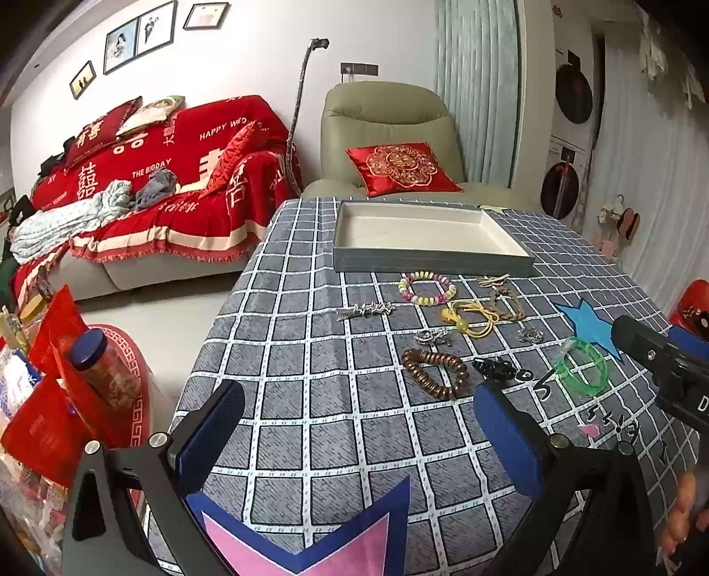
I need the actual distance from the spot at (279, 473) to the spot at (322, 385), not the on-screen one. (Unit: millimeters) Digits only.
82

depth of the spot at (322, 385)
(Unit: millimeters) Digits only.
216

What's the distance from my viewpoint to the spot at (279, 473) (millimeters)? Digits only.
153

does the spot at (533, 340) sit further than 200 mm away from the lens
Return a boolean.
true

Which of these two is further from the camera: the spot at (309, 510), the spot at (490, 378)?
spot at (490, 378)

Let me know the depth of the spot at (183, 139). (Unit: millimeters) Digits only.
1160

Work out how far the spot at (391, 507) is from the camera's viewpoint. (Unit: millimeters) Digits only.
135

